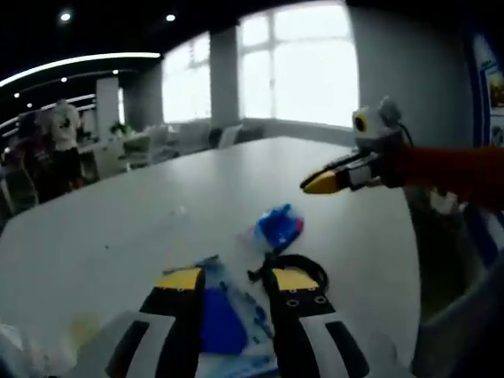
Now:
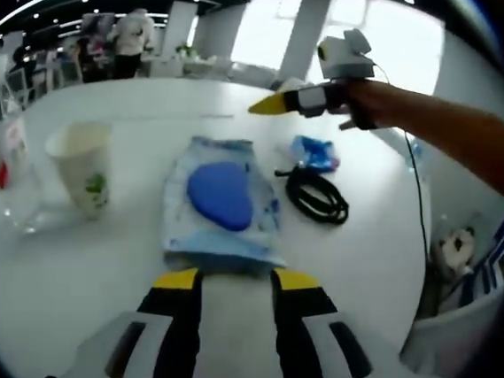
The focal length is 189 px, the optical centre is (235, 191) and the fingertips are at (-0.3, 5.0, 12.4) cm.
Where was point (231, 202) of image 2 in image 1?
[226, 327]
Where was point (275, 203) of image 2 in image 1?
[259, 309]
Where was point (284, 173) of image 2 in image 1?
[257, 273]
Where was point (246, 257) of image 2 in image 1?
[253, 374]
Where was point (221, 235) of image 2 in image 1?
[229, 361]
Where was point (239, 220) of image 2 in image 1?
[238, 342]
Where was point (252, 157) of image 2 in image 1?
[224, 272]
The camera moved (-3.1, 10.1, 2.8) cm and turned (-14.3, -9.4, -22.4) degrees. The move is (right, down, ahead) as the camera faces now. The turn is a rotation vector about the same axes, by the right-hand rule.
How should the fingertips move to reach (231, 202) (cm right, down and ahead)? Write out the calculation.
In image 1: (226, 327)
Lens distortion: too large to triangulate
Depth ~ 19.7 cm
Right of the camera = (x - centre x) * depth / focal length = (231 - 235) * 19.7 / 189 = -0.4 cm
Down from the camera = (y - centre y) * depth / focal length = (202 - 191) * 19.7 / 189 = 1.1 cm
From the fingertips = (right, down, depth) - fingertips = (-0.4, 1.1, 19.7) - (-0.3, 5.0, 12.4) = (-0.1, -3.9, 7.3) cm
Between the fingers? no
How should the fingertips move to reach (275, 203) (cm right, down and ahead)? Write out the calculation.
In image 1: (259, 309)
Lens distortion: too large to triangulate
Depth ~ 22.3 cm
Right of the camera = (x - centre x) * depth / focal length = (275 - 235) * 22.3 / 189 = 4.7 cm
Down from the camera = (y - centre y) * depth / focal length = (203 - 191) * 22.3 / 189 = 1.4 cm
From the fingertips = (right, down, depth) - fingertips = (4.7, 1.4, 22.3) - (-0.3, 5.0, 12.4) = (5.0, -3.6, 9.9) cm
Between the fingers? no
